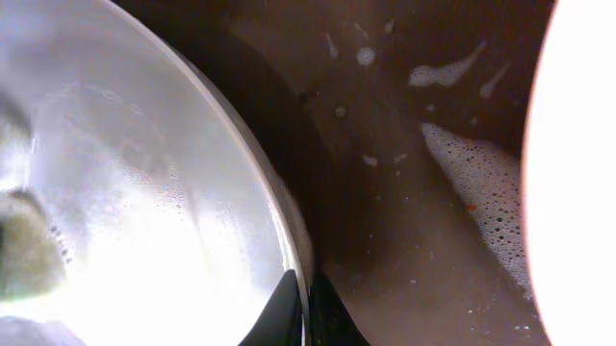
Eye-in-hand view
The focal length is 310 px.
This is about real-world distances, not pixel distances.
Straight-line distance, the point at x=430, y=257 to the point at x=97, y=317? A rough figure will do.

around 14 cm

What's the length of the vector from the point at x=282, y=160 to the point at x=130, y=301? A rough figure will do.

around 9 cm

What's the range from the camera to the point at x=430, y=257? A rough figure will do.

around 9 cm

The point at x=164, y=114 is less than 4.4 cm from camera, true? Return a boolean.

false

